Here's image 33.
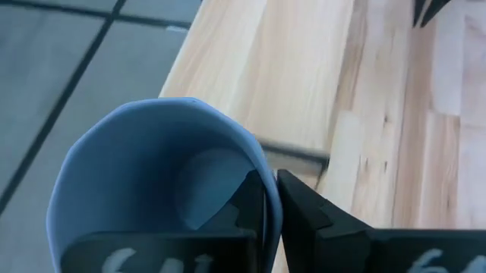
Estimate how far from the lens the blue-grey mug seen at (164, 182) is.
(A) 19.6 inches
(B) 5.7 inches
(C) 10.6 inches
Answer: (B)
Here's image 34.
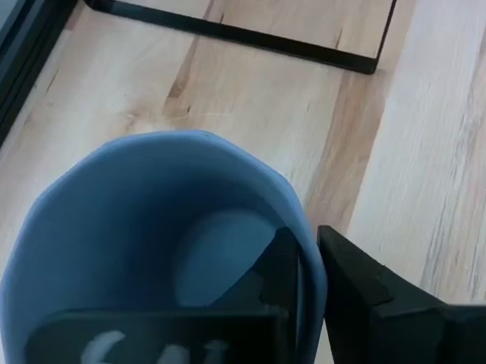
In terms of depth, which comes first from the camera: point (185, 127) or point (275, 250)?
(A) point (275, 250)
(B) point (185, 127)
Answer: (A)
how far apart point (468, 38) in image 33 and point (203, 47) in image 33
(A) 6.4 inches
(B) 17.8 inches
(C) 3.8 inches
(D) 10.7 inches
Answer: (B)
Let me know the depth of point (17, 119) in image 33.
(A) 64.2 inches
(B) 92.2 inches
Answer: (A)
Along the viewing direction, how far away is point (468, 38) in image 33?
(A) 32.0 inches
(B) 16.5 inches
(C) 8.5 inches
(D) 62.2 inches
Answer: (B)
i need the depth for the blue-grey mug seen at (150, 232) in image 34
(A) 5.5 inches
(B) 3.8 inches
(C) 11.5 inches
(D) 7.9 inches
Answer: (A)
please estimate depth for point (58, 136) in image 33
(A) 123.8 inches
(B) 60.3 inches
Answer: (B)
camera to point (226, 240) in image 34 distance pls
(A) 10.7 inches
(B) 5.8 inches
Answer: (B)
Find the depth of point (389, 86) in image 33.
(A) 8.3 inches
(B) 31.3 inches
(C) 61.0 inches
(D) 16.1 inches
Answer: (D)
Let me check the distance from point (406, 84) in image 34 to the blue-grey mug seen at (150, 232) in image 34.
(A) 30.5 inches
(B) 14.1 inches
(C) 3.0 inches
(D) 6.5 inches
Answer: (D)
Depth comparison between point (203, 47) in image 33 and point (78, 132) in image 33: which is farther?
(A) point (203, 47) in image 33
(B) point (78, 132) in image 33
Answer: (B)
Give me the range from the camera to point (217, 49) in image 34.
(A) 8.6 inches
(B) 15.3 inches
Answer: (A)
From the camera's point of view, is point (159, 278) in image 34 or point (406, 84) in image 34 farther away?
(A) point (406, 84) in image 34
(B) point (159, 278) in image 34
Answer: (A)
